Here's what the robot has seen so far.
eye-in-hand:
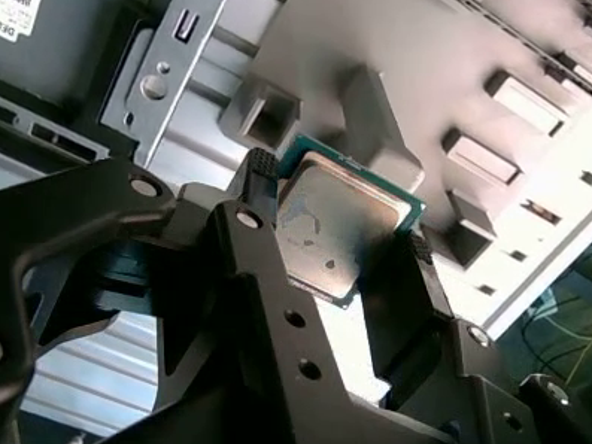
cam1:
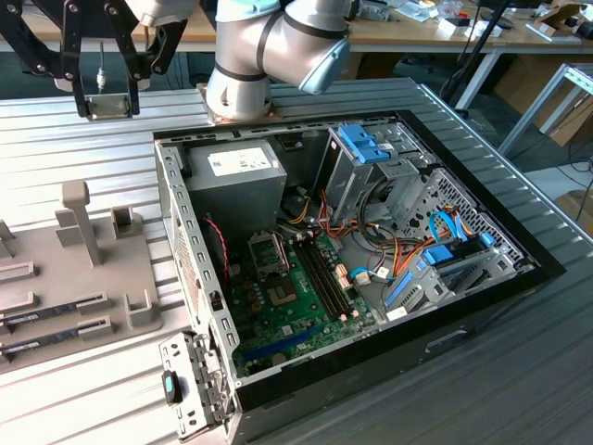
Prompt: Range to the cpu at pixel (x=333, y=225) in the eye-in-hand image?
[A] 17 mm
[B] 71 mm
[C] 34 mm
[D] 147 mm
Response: D

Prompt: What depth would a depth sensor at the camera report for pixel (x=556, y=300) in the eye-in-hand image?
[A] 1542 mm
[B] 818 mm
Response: A

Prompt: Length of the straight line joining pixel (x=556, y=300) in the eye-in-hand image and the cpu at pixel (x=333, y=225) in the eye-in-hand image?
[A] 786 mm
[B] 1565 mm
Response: B

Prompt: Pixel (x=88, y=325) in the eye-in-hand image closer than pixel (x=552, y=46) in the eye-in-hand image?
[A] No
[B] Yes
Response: B

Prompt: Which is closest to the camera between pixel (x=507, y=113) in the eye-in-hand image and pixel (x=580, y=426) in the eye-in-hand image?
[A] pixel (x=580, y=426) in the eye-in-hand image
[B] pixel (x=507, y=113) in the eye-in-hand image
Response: A

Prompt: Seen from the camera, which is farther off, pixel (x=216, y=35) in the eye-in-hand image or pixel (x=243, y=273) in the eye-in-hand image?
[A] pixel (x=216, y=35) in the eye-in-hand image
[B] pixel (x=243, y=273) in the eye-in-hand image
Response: A

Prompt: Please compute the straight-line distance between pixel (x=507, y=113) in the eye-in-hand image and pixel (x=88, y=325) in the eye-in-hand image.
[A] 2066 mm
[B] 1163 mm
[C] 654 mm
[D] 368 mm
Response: D

